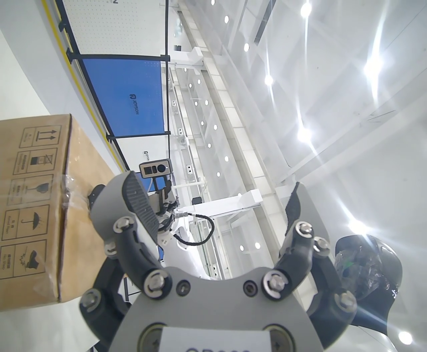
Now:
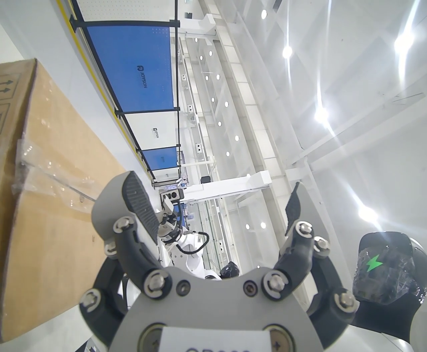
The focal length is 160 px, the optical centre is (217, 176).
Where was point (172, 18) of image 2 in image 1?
[163, 53]
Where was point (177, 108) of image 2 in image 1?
[168, 132]
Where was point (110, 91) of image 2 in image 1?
[103, 117]
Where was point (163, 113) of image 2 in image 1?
[154, 136]
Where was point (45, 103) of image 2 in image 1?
[76, 144]
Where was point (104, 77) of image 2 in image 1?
[97, 104]
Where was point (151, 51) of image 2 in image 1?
[143, 81]
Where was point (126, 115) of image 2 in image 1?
[117, 139]
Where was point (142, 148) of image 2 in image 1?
[133, 170]
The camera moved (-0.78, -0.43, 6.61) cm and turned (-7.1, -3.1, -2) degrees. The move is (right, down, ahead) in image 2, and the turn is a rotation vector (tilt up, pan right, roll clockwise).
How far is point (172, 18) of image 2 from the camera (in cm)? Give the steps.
In image 1: (163, 53)
Lens distortion: too large to triangulate
Depth by eye: about 179.8 cm
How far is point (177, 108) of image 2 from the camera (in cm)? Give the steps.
In image 1: (168, 132)
Lens distortion: small
Corrected for the turn = (168, 132) rotated by (7.1, 3.1, 2) degrees = (177, 109)
Shift in y = 109 - 108 = 1 px, too small to triangulate
Depth by eye: about 324.0 cm
